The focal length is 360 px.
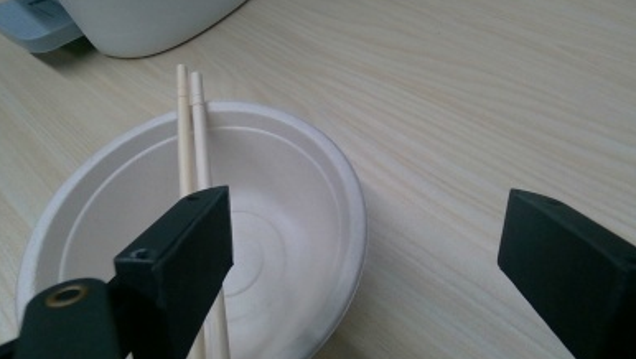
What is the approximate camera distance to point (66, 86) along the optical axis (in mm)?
261

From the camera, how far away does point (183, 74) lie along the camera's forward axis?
184 millimetres

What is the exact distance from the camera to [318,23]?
286mm

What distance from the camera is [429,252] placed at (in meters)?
0.175

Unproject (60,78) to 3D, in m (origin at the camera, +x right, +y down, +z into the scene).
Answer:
(-0.188, -0.074, 0.267)

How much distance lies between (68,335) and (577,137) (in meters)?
0.252

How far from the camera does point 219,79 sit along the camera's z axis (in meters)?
0.256

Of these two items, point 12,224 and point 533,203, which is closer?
point 533,203

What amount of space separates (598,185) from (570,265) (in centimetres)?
15.8

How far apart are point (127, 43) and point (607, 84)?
33.2 cm

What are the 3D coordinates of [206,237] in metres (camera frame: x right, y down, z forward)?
(-0.026, 0.014, 0.084)

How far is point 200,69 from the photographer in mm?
263

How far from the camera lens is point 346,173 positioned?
0.498 feet

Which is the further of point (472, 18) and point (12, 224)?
point (472, 18)

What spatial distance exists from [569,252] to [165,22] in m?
0.277

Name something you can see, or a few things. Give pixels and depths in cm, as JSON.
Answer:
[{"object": "bowl", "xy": [312, 229], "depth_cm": 17.4}, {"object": "chopsticks", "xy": [188, 130], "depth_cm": 16.6}]

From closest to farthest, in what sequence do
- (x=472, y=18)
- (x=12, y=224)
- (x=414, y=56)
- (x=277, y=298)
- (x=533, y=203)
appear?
(x=533, y=203)
(x=277, y=298)
(x=12, y=224)
(x=414, y=56)
(x=472, y=18)

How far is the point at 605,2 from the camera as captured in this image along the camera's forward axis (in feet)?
0.923
